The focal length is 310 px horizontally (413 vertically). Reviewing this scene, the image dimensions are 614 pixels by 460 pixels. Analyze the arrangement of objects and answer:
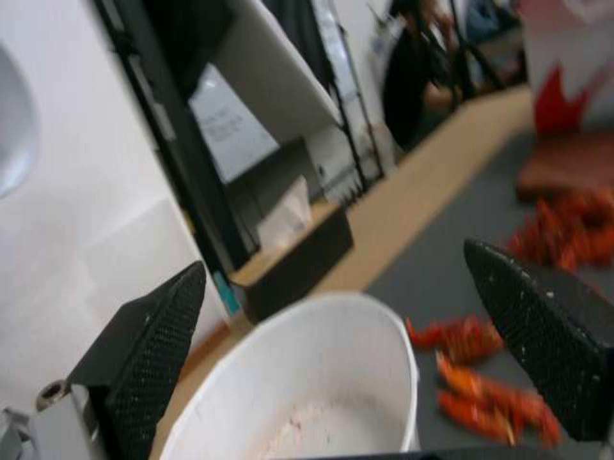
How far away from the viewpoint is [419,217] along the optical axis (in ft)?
1.808

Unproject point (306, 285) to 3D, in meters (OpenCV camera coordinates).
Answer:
(-0.002, 0.078, 0.576)

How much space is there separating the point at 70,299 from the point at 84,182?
15.2cm

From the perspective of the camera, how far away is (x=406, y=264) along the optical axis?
46.7 centimetres

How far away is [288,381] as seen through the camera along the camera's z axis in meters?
0.362

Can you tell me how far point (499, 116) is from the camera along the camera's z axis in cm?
72.5

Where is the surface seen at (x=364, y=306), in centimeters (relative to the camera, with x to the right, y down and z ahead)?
(5.8, 5.8, 31.5)

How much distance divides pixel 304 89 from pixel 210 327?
587 mm

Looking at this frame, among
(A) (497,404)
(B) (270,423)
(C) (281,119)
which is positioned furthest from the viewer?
(C) (281,119)

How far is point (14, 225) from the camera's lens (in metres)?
0.476

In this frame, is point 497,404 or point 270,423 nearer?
point 497,404

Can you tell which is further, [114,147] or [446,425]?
[114,147]

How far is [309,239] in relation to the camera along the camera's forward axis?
579 mm

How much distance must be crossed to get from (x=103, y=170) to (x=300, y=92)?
1.904 ft

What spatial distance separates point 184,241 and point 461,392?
505 mm

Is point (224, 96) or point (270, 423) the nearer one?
point (270, 423)

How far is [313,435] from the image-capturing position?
1.057ft

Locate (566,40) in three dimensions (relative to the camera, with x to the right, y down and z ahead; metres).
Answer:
(0.420, -0.230, 0.500)

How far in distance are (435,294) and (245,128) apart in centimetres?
211.3

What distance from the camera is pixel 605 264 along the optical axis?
0.321m

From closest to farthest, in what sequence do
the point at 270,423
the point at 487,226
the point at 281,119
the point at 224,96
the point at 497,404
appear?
1. the point at 497,404
2. the point at 270,423
3. the point at 487,226
4. the point at 281,119
5. the point at 224,96

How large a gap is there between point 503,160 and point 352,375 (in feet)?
1.447

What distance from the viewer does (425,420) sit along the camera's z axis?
0.282 metres
